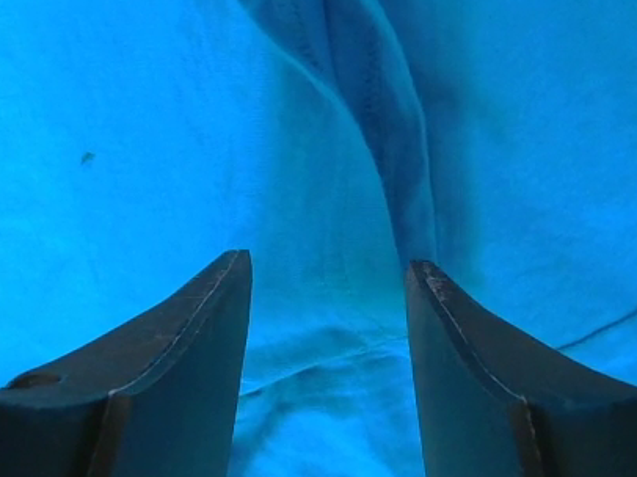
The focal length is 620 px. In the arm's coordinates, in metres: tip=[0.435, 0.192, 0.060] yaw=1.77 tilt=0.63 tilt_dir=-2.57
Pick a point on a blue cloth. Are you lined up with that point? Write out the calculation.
Blue cloth: pixel (524, 57)
Spot straight below the gripper: (357, 225)
Error right in the image ≈ 0.044 m
Error up in the image ≈ 0.050 m
Image right, in the arm's axes = (cos(yaw), sin(yaw)) = (cos(1.77), sin(1.77)) = (-0.198, 0.980)
Image up, in the arm's axes = (-sin(yaw), cos(yaw)) = (-0.980, -0.198)
Move = error right · image right + error up · image up = 0.044 · (-0.198, 0.980) + 0.050 · (-0.980, -0.198) = (-0.058, 0.033) m
New position = tip + move = (0.435, 0.192) + (-0.058, 0.033) = (0.377, 0.225) m
Distance to move = √((-0.058)² + 0.033²) = 0.067 m
Lined up (within 0.02 m)? 0.067 ≥ 0.02, so no
